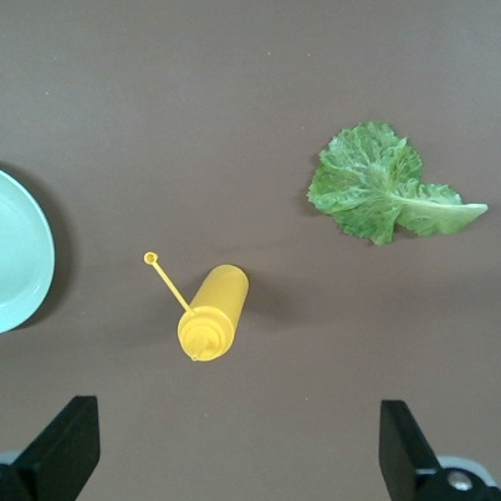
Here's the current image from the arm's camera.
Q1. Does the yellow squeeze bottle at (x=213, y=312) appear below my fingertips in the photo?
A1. no

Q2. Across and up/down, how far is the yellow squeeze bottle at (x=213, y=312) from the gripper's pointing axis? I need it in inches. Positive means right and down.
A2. [-1.5, 1.2]

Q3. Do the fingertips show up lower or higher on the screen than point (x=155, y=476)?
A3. higher

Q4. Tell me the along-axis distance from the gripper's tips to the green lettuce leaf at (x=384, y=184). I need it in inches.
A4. 13.2

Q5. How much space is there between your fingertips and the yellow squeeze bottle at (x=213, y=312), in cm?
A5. 23.7

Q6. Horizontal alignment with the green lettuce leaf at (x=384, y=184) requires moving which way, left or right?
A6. right

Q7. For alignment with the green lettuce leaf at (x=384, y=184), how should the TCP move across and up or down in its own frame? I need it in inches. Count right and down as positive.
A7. [4.9, -2.9]

